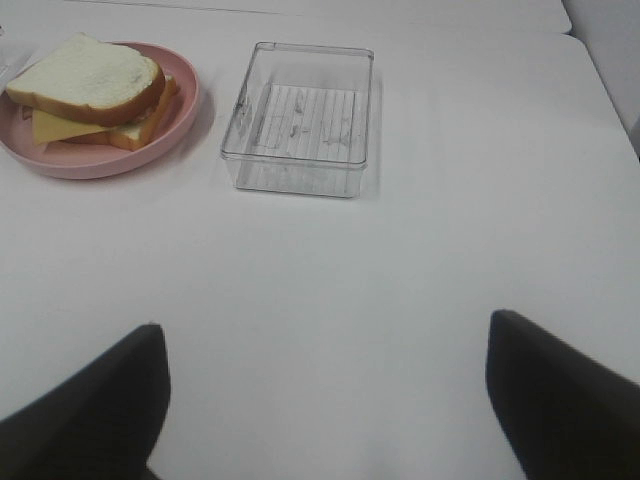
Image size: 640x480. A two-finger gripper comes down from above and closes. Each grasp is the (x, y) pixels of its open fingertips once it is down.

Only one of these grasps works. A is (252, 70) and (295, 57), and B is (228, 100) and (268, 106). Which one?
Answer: B

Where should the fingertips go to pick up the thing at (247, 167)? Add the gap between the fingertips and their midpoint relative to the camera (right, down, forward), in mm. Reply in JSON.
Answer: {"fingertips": [[228, 106], [263, 115]], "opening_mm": 41, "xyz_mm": [-79, -117, 531]}

